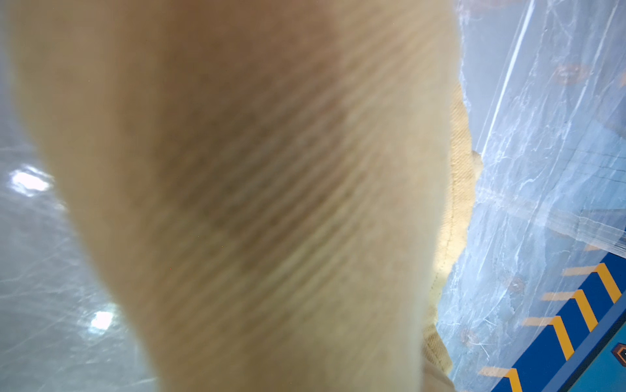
Q: farther from camera: pixel (99, 333) than pixel (500, 207)? True or false?
A: False.
Q: quick q: pixel (70, 325) under 4 centimeters from the cam? True or false?
A: False.
Q: What's the distance to pixel (530, 211) from the camera position?
A: Approx. 25.3 centimeters.
Q: pixel (451, 320) or pixel (539, 128) nearer to camera
A: Pixel (539, 128).
Q: How far does pixel (514, 325) lie from the point of view of this shot?
A: Approx. 40.1 centimeters.
